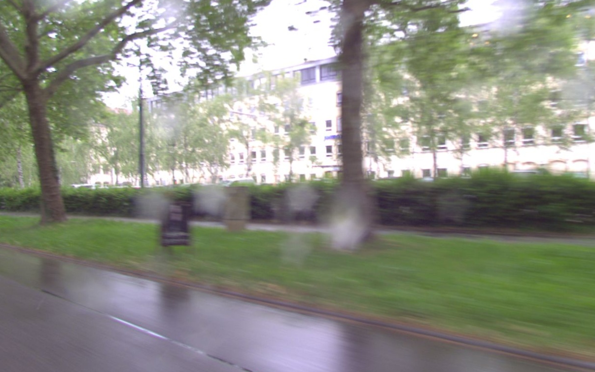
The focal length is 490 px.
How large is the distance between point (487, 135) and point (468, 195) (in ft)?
100

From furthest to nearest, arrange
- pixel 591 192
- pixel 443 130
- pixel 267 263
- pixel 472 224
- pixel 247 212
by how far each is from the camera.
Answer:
pixel 443 130 > pixel 247 212 > pixel 472 224 > pixel 591 192 > pixel 267 263

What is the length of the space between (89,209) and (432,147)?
2072 cm

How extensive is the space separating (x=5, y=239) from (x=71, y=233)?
94.2 inches

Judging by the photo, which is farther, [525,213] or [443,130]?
[443,130]

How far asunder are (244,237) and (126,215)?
45.9 ft

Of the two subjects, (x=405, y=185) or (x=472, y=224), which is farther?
(x=405, y=185)

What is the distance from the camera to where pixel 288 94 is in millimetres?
38695

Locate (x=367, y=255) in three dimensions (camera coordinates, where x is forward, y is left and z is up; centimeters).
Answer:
(963, -139, -133)

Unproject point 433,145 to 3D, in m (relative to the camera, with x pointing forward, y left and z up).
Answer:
(31.05, -8.57, 2.46)

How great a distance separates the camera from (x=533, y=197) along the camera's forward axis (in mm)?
12525

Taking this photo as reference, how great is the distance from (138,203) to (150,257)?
47.6 feet

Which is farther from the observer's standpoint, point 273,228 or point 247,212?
point 273,228

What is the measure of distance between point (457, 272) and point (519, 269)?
91cm

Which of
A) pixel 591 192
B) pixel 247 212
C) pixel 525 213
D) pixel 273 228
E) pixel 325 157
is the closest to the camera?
pixel 591 192

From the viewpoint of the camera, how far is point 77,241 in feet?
48.5

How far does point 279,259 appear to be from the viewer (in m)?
9.74

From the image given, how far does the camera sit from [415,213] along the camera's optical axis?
14521 millimetres

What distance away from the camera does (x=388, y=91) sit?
35377mm

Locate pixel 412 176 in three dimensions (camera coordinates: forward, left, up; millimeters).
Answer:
(15573, -3664, 294)

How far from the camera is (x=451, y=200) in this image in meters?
13.9

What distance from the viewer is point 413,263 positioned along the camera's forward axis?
28.3ft

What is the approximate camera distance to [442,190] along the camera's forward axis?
14041 millimetres
